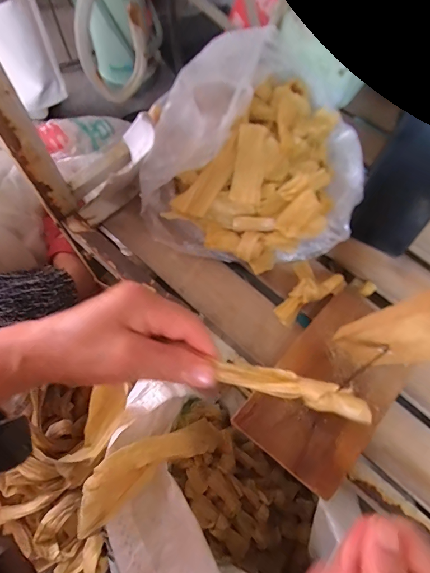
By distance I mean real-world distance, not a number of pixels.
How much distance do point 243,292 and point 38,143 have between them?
9.57 inches

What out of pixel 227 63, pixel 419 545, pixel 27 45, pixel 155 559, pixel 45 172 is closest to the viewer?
pixel 419 545

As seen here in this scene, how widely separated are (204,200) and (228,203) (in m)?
0.026

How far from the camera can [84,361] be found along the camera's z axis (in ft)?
0.654

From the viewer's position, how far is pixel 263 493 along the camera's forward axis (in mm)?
416

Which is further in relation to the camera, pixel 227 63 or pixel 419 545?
pixel 227 63

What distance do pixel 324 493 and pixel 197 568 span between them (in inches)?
4.67

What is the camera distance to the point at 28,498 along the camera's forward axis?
531 mm

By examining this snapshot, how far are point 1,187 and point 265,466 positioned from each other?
1.955 feet

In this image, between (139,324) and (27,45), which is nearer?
(139,324)

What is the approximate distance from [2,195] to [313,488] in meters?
0.613

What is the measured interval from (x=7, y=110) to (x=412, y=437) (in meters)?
0.446

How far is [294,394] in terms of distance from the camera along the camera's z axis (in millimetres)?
226

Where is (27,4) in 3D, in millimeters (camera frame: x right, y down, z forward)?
(-337, -508, 615)

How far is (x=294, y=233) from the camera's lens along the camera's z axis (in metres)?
0.343

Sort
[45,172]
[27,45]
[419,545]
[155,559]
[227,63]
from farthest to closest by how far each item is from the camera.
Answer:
[27,45]
[227,63]
[45,172]
[155,559]
[419,545]

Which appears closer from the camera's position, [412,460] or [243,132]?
[412,460]

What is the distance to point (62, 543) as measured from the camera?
0.513 meters

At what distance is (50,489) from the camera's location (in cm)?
50.8

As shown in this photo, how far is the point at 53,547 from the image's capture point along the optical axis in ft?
1.664

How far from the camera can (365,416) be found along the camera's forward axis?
237mm

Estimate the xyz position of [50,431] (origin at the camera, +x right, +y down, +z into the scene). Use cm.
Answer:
(-23.1, 20.4, 48.0)

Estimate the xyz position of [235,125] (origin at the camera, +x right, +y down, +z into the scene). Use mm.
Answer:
(24, -183, 388)
